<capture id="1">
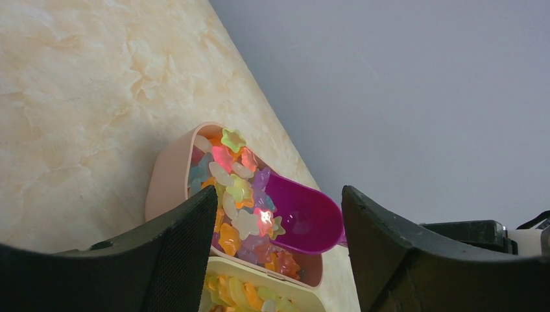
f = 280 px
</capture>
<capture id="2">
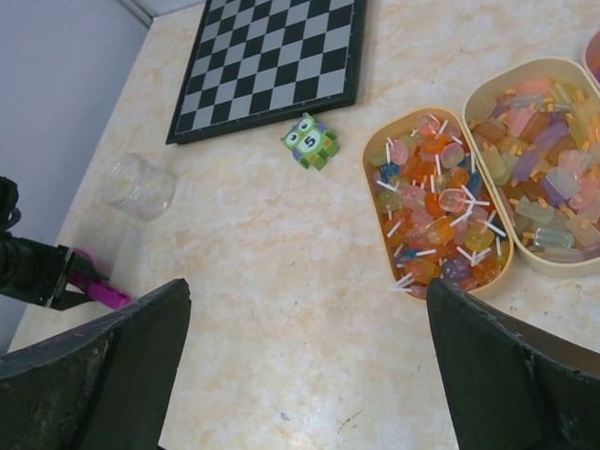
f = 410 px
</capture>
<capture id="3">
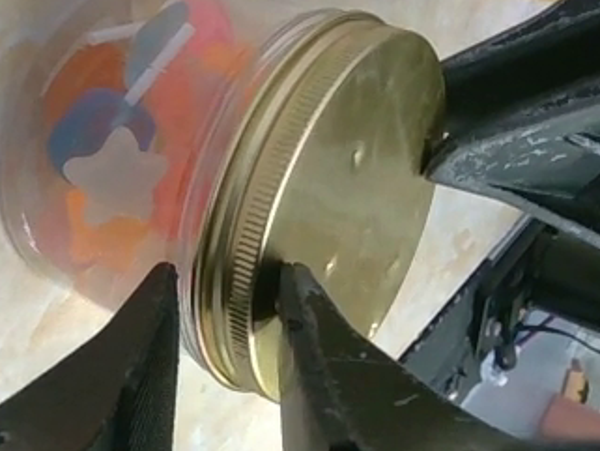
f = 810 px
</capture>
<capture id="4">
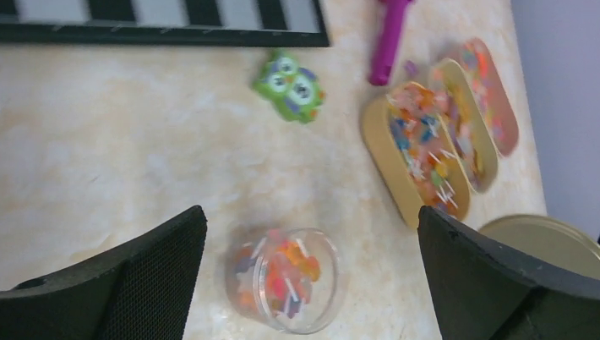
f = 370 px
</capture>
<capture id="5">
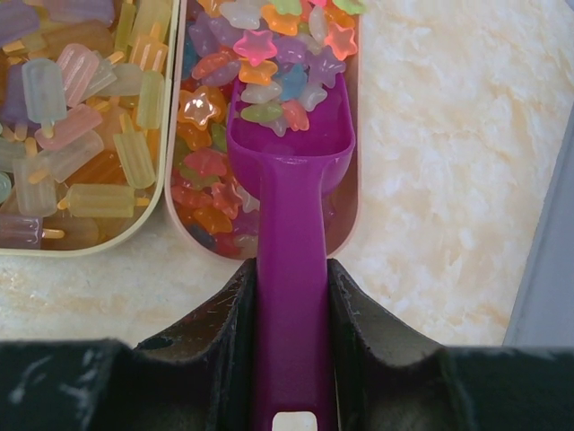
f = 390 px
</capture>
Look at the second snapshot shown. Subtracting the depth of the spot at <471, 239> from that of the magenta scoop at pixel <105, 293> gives 0.242 m.
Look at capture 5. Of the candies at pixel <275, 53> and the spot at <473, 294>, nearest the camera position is the candies at pixel <275, 53>.
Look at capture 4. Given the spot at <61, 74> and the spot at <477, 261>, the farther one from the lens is the spot at <61, 74>.
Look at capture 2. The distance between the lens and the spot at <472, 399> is 0.102 m.
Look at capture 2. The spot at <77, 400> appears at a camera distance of 0.079 m.
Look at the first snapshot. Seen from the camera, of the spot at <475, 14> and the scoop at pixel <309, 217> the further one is the spot at <475, 14>.
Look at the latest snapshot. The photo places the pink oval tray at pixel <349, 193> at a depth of 0.215 m.
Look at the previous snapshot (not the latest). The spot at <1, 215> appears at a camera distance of 0.233 m.
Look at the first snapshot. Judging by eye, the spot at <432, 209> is 0.578 m from the camera.
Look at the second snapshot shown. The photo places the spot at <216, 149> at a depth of 0.604 m.
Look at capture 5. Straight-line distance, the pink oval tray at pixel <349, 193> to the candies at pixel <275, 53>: 0.084 m.
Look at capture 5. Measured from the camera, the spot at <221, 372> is 0.065 m away.
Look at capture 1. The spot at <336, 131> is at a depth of 0.529 m.
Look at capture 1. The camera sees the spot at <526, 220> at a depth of 0.544 m.
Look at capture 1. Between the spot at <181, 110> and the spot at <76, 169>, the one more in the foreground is the spot at <76, 169>.
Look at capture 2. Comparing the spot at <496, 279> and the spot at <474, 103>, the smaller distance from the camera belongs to the spot at <496, 279>.
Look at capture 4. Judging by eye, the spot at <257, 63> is 0.359 m from the camera.
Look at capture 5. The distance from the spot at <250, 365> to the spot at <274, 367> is 0.007 m.
